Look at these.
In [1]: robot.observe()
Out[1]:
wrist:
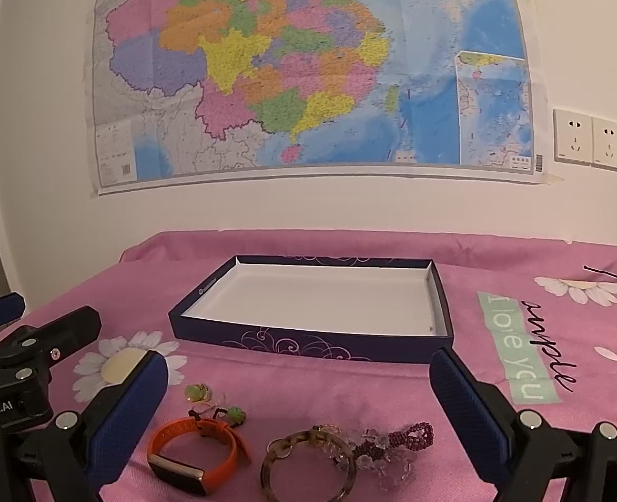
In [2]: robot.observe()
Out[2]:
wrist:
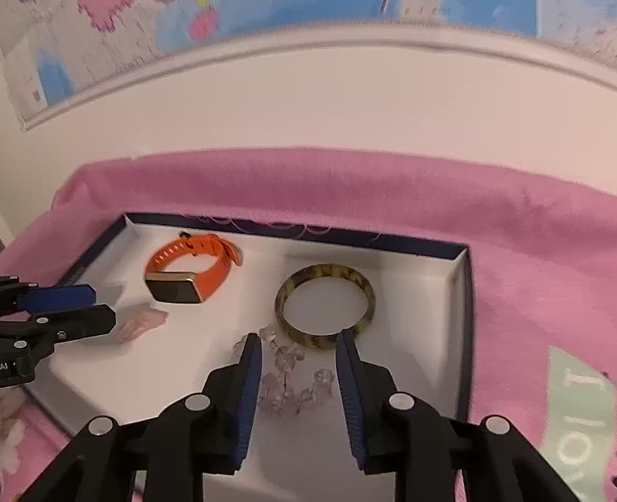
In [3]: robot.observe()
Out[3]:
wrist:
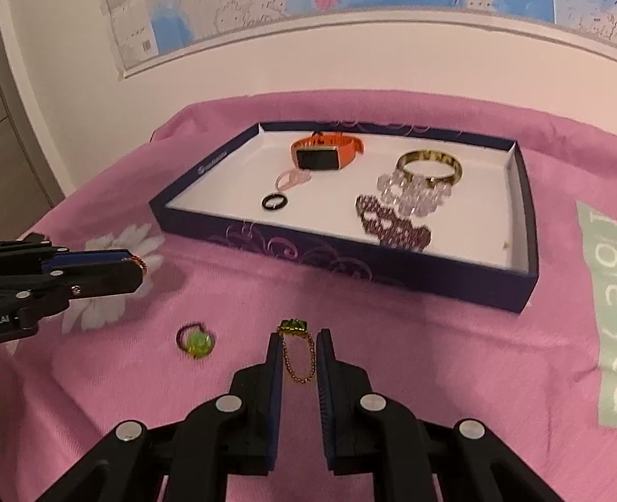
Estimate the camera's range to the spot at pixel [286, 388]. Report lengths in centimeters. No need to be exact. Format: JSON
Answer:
{"result_cm": 15}
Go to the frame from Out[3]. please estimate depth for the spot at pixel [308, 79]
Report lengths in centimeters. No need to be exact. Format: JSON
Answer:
{"result_cm": 42}
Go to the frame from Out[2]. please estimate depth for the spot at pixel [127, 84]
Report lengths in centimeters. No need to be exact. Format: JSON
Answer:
{"result_cm": 30}
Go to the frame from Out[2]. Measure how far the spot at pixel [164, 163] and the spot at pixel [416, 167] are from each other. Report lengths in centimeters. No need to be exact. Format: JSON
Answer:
{"result_cm": 27}
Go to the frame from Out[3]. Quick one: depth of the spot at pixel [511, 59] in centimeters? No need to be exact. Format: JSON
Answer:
{"result_cm": 27}
